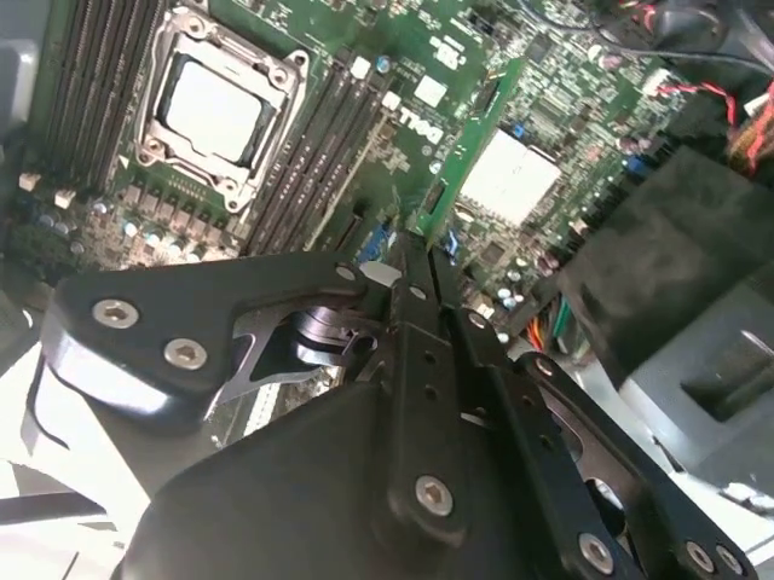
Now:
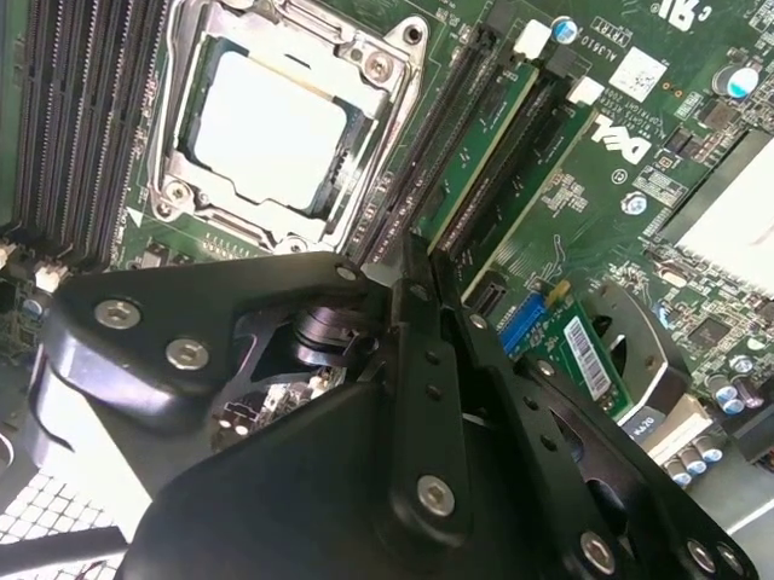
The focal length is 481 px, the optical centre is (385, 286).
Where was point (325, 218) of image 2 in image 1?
[249, 167]
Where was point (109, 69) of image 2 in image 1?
[114, 66]
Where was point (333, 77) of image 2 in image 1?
[253, 82]
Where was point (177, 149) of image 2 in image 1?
[155, 118]
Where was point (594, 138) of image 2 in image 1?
[409, 126]
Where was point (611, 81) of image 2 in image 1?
[415, 94]
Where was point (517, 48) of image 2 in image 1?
[352, 72]
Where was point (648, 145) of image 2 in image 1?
[441, 132]
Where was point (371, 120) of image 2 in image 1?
[276, 108]
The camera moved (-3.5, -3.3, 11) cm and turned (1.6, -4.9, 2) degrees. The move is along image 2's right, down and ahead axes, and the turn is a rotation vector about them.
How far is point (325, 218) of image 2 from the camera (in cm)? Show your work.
In image 1: (249, 167)
Lens distortion: small
With the camera's turn undone = (249, 167) rotated by (-1.6, 4.9, -2) degrees = (289, 187)
Disparity in x = 289 - 325 = -36 px
Pixels from centre = 289 - 385 = -96 px
Depth = (focal length * move right - pixels from centre * move ahead) / disparity = (481 * (-3.5) - (-96) * 11) / (-36) = (-1683.5 - (-1056)) / (-36) = -627.5 / (-36) = 17.4 cm
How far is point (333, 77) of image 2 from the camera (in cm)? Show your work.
In image 1: (253, 82)
Lens distortion: small
With the camera's turn undone = (253, 82) rotated by (-1.6, 4.9, -2) degrees = (291, 105)
Disparity in x = 291 - 333 = -42 px
Pixels from centre = 291 - 385 = -94 px
Depth = (focal length * move right - pixels from centre * move ahead) / disparity = (481 * (-3.5) - (-94) * 11) / (-42) = (-1683.5 - (-1034)) / (-42) = -649.5 / (-42) = 15.5 cm
